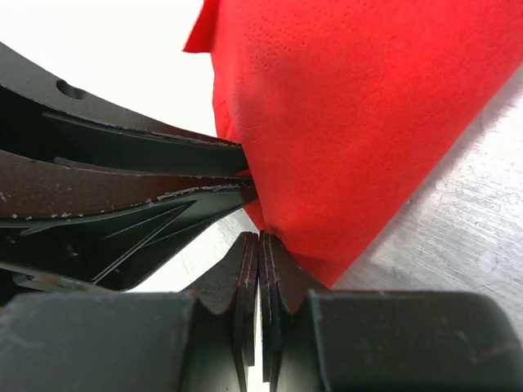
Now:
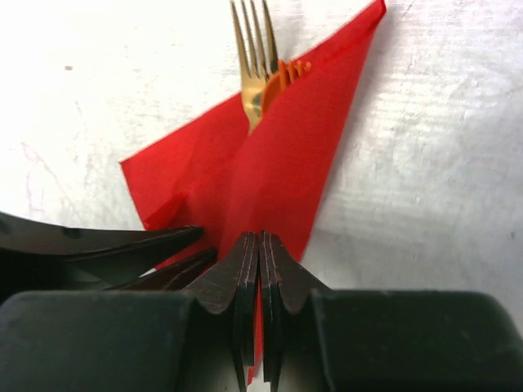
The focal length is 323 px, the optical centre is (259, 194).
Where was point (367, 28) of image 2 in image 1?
out of view
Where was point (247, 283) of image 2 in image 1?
on the gripper
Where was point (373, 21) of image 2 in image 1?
out of view
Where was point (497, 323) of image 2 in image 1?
on the gripper
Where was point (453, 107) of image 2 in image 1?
out of view
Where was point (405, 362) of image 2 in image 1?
on the gripper
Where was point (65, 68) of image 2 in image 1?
out of view
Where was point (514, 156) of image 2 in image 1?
out of view
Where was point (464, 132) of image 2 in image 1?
out of view
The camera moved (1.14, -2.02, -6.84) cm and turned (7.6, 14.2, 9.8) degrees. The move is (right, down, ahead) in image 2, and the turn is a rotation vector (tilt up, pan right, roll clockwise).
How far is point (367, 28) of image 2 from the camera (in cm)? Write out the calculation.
Match in image 1: out of view, so can't triangulate
Depth by eye ≈ 13.7 cm
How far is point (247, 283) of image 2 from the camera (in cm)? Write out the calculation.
Match in image 1: it moves with the camera, so can't triangulate
Depth by eye ≈ 8.8 cm
